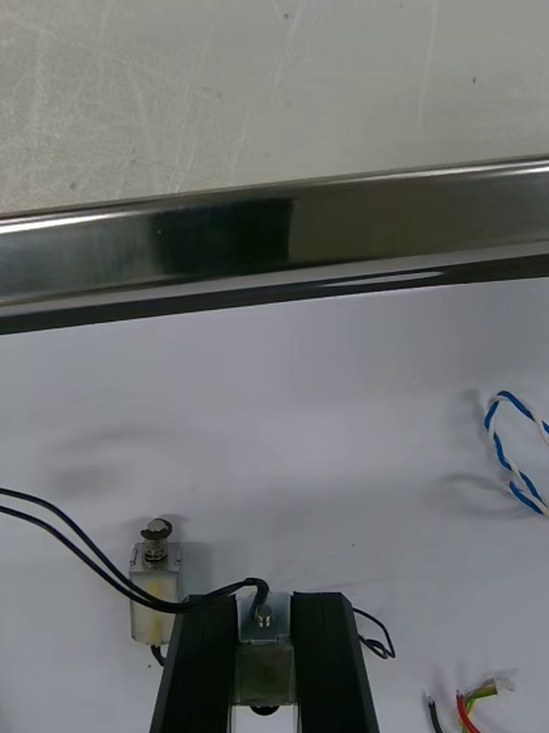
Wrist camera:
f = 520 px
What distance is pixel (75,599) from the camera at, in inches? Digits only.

4.8

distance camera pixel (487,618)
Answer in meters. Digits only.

0.138

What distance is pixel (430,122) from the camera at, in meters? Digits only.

0.098

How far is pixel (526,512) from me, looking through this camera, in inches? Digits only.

5.0

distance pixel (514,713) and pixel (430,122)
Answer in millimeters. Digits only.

164

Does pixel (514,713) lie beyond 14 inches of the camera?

no

